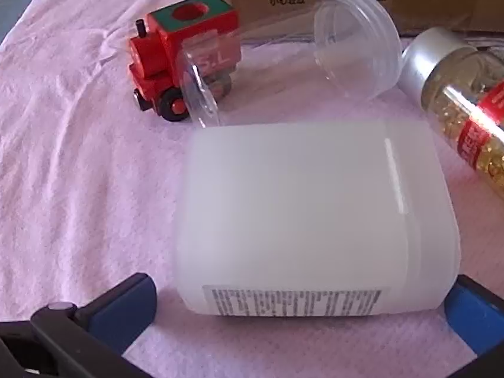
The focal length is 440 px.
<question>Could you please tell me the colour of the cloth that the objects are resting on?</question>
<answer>Pale pink</answer>
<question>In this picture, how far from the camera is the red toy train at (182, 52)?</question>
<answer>about 0.169 m</answer>
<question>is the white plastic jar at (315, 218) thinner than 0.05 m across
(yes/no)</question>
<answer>no</answer>
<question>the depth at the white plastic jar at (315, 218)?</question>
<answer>about 0.120 m</answer>
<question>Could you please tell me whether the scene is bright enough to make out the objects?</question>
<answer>Yes, the scene is lit well enough to make out the objects clearly.</answer>
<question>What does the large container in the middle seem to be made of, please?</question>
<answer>Translucent plastic</answer>
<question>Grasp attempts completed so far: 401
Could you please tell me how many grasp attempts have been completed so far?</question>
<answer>401 grasp attempts</answer>
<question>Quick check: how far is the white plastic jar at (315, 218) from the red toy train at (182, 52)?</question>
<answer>about 0.094 m</answer>
